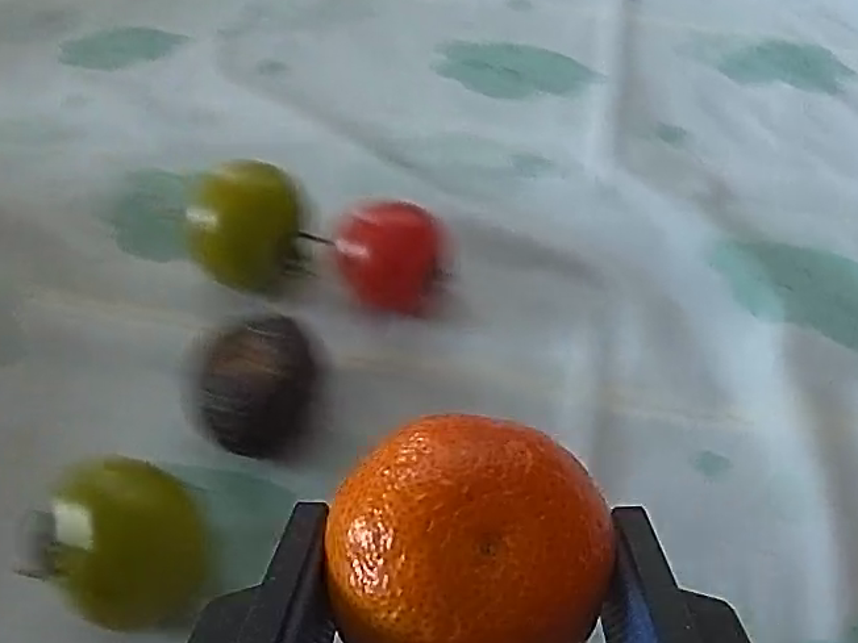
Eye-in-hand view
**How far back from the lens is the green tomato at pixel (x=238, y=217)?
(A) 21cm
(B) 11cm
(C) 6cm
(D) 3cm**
(A) 21cm

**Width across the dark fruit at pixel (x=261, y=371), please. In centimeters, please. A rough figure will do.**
3cm

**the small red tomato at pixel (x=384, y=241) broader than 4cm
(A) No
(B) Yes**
(A) No

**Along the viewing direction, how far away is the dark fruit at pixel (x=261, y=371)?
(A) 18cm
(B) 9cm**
(A) 18cm

